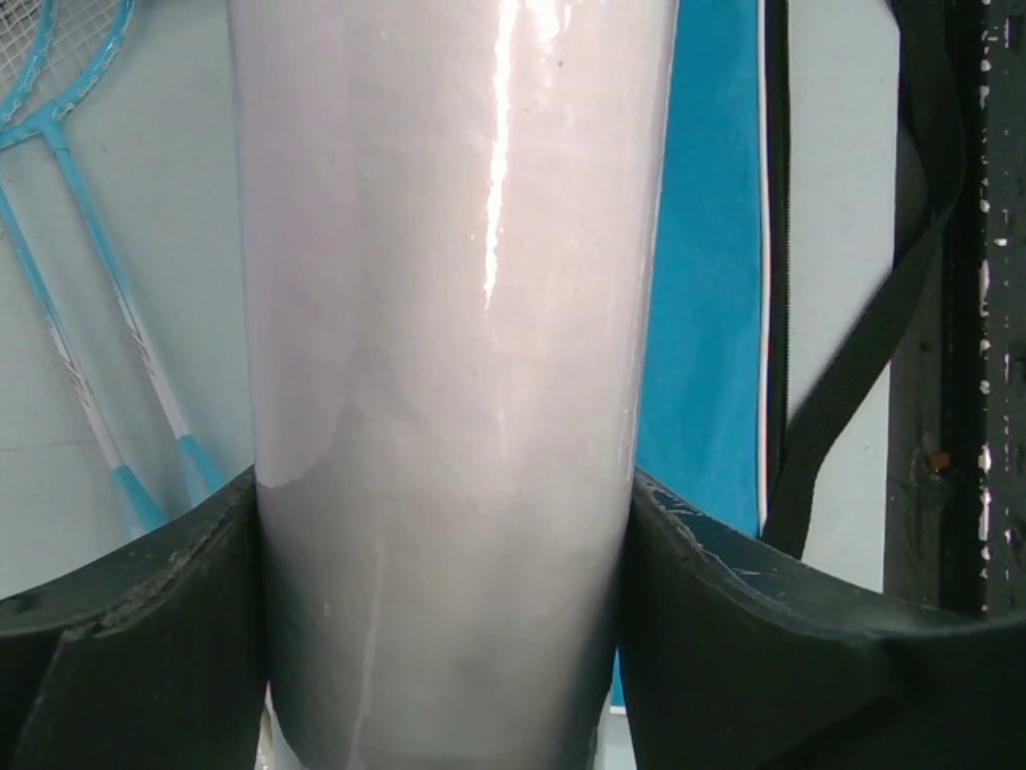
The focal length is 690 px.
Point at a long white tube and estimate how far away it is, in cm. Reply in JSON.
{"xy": [452, 124], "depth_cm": 7.9}
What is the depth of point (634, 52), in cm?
8.3
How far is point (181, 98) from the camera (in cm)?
37.9
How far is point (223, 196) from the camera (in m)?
0.365
